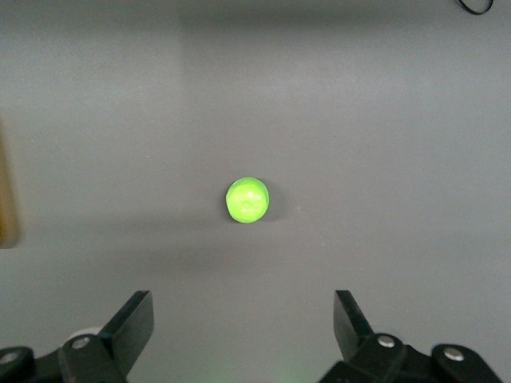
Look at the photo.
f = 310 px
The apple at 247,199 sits 51.3 cm from the camera.
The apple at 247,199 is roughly 7.5 cm across.
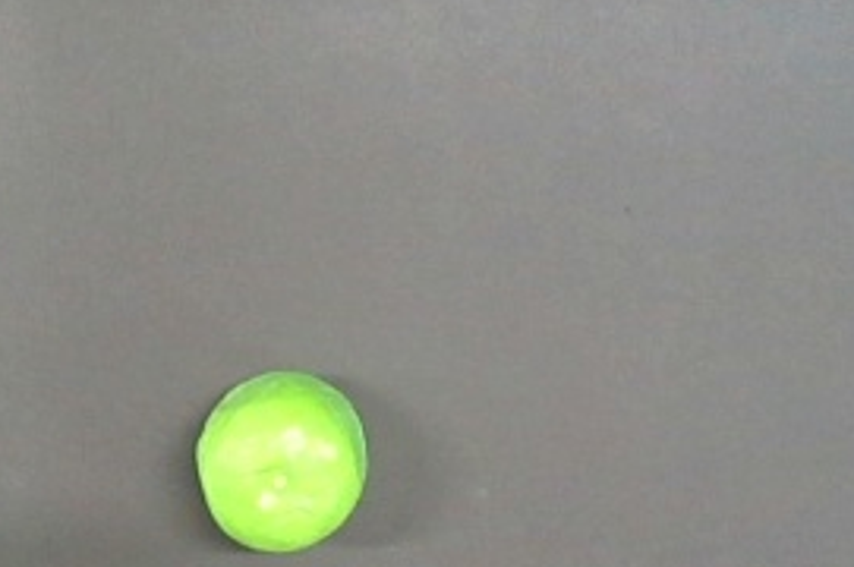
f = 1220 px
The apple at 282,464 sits 51.3 cm from the camera.
